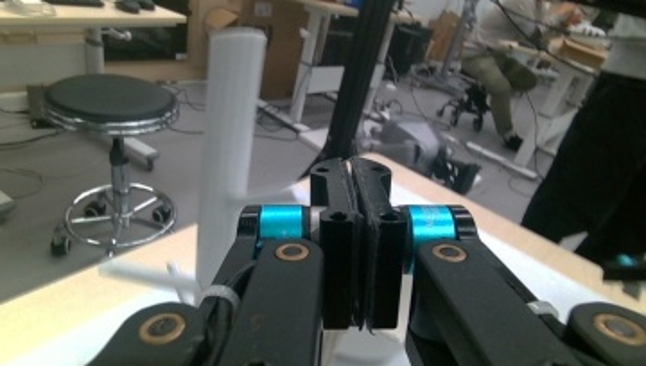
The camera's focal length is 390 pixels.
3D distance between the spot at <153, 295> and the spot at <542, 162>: 10 ft
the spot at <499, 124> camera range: 10 ft
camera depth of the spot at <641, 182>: 4 ft
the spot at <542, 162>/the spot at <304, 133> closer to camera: the spot at <304, 133>
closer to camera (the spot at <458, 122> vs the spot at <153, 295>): the spot at <153, 295>
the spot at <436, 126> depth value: 10 ft
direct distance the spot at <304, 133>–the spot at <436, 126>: 4 ft
